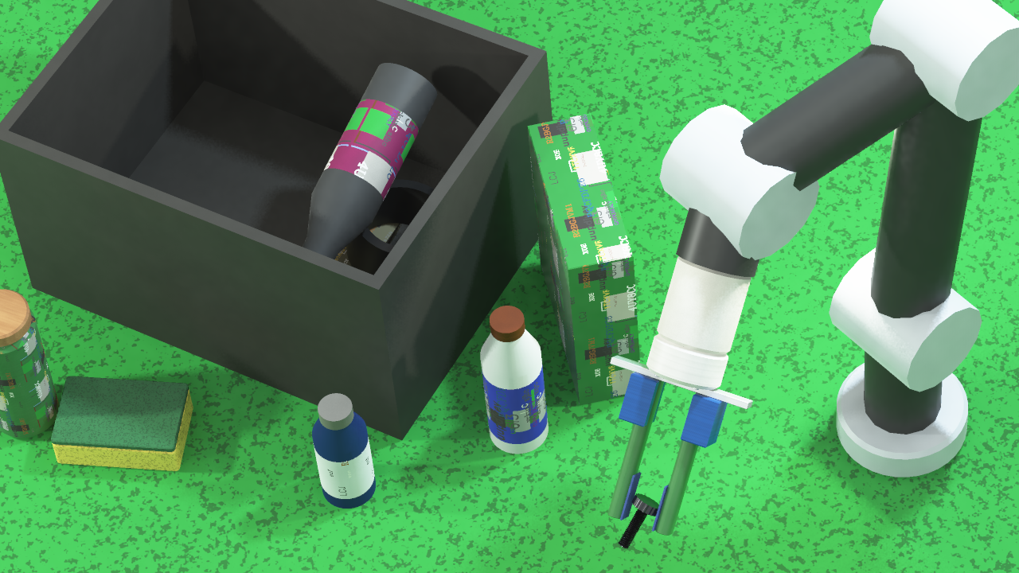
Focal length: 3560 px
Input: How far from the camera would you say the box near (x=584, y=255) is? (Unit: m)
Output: Maybe 3.05 meters.
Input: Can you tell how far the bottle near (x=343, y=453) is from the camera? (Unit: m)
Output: Depth: 3.08 meters.
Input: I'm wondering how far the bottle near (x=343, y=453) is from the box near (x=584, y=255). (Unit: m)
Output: approx 0.27 meters
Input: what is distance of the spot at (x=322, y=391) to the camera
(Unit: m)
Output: The camera is 3.20 meters from the spot at (x=322, y=391).
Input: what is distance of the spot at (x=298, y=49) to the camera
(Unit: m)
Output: Close to 3.35 meters.
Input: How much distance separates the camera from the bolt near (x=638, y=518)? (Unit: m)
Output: 2.93 meters.
